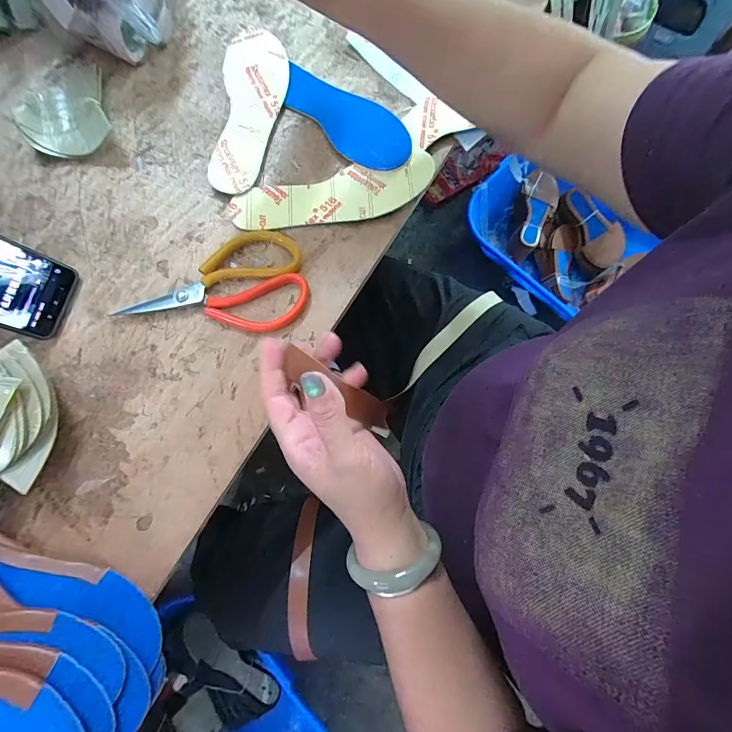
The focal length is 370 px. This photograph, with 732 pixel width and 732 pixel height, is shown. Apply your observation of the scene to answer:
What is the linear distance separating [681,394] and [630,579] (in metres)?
0.089

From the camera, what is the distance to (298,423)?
256 mm

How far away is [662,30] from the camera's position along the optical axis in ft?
3.557

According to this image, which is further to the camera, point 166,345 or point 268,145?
point 268,145

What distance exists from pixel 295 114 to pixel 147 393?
1.161ft

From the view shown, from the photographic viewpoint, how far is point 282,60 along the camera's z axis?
441mm

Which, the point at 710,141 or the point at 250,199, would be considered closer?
the point at 710,141

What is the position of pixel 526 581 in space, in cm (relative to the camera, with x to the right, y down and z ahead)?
(7.9, 10.6, 18.2)

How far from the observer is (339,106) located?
16.89 inches

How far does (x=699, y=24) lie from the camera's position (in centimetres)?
111.0

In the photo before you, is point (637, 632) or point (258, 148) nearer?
point (637, 632)

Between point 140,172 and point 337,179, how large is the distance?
0.222 m

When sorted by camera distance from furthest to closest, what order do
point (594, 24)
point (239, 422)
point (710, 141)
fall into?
point (594, 24) → point (239, 422) → point (710, 141)

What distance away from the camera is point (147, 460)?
0.345m

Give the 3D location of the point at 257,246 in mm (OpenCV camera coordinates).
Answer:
(-115, -127, 393)

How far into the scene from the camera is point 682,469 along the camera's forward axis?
16.2 centimetres

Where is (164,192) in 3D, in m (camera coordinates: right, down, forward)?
(-0.223, -0.193, 0.411)

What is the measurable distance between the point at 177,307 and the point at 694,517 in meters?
0.410

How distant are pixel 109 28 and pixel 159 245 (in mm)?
257

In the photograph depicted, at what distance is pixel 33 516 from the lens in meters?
0.332

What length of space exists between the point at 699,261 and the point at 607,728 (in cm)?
22.2

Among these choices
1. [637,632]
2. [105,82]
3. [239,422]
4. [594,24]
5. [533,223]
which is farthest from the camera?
[533,223]

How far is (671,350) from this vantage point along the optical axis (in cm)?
18.3
